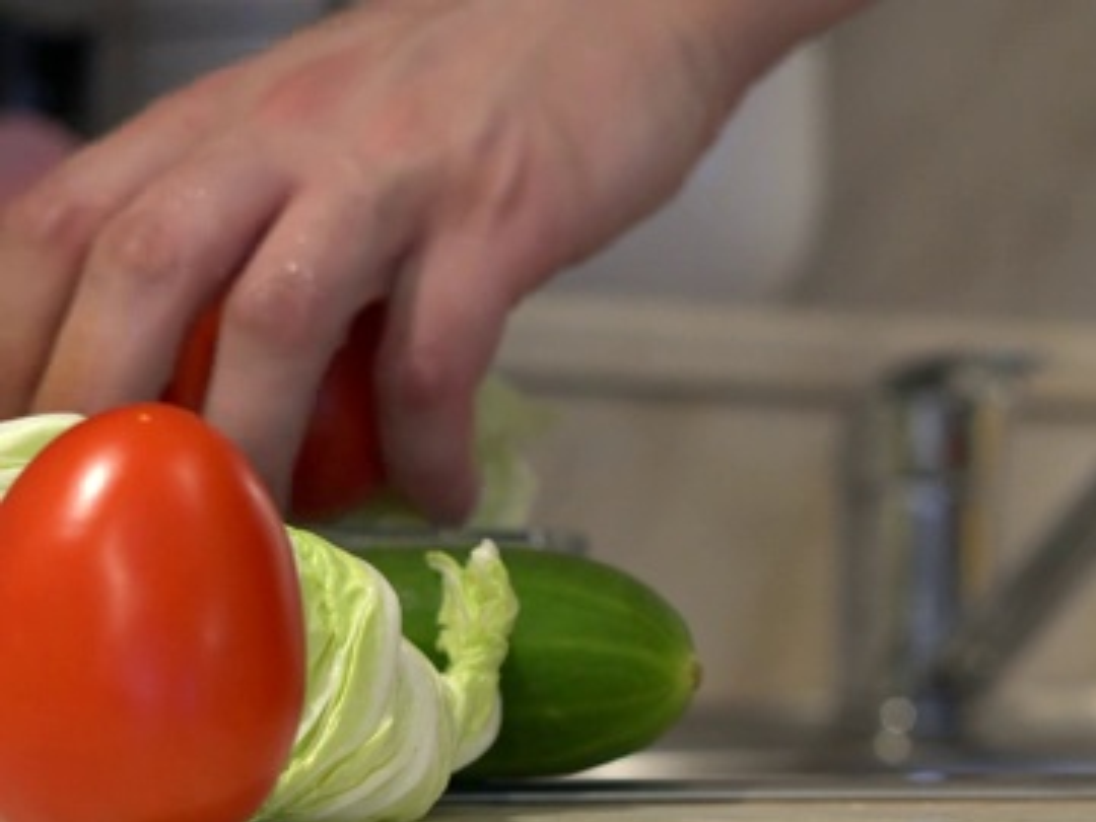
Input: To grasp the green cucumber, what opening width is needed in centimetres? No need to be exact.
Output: 5 cm
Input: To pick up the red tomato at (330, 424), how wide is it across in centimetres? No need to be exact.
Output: 5 cm
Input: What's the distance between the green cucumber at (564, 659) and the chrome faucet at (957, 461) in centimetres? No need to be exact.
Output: 58 cm
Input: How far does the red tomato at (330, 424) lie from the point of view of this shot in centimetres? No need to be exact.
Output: 98 cm
